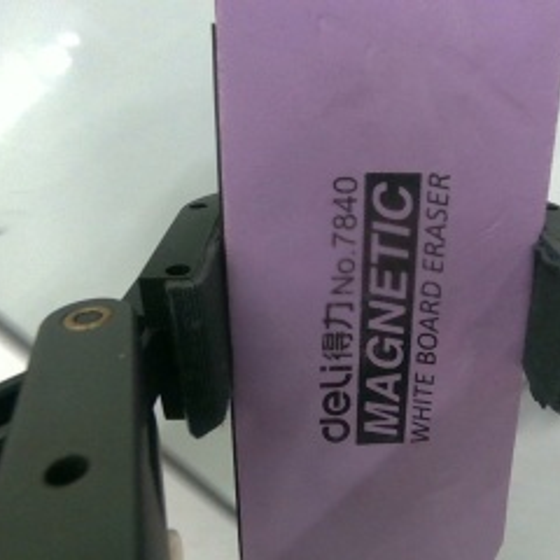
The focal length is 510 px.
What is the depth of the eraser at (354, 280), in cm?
9.4
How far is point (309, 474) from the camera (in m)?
0.10
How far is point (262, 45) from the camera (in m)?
0.08
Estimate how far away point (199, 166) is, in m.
0.14
